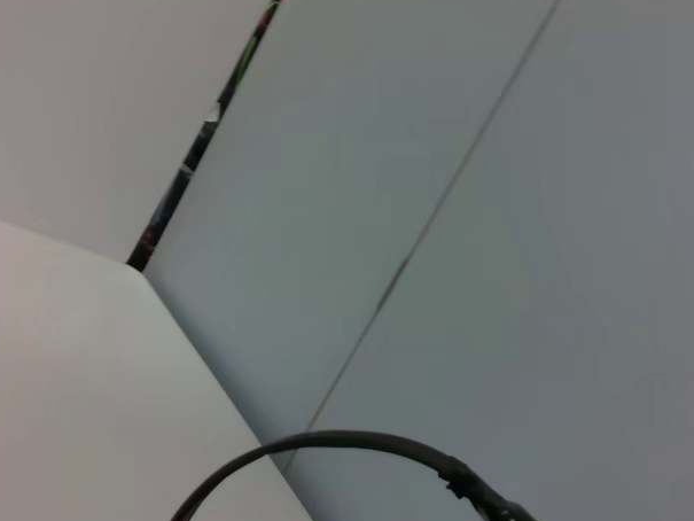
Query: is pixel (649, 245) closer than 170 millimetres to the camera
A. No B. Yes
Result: A.
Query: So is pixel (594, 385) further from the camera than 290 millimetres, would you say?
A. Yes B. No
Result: A.
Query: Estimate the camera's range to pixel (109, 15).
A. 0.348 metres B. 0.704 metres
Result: B.
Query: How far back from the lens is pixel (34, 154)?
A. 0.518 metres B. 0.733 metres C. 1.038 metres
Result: B.
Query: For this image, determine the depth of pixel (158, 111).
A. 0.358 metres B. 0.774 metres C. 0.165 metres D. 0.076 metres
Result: B.
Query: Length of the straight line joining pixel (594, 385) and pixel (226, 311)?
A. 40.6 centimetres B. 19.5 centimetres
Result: A.
